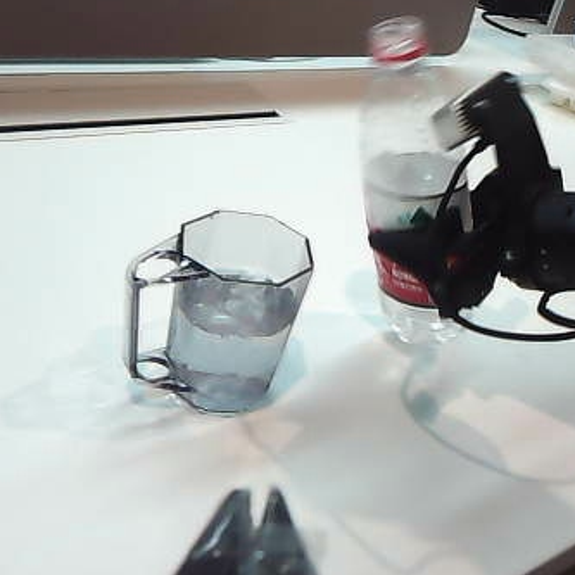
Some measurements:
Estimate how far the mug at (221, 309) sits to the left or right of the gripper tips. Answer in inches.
2.2 inches left
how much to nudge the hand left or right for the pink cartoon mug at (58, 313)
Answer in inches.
Not in frame
